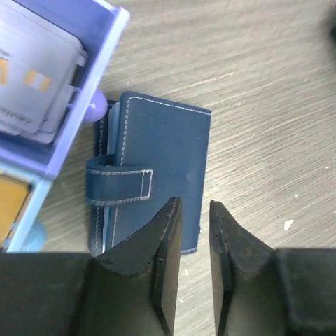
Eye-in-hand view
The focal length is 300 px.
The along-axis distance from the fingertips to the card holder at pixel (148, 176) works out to 3 centimetres.
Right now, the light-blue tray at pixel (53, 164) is 7 centimetres from the gripper tips.
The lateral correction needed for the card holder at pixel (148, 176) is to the left.
